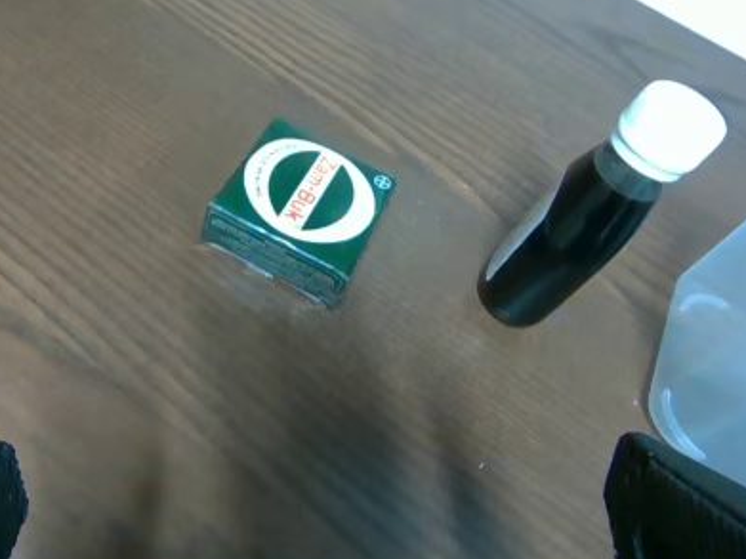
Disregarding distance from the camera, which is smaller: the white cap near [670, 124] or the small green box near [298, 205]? The white cap
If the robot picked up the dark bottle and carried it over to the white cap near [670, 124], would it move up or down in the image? Up
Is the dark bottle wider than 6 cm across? No
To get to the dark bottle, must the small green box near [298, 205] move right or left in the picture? Right
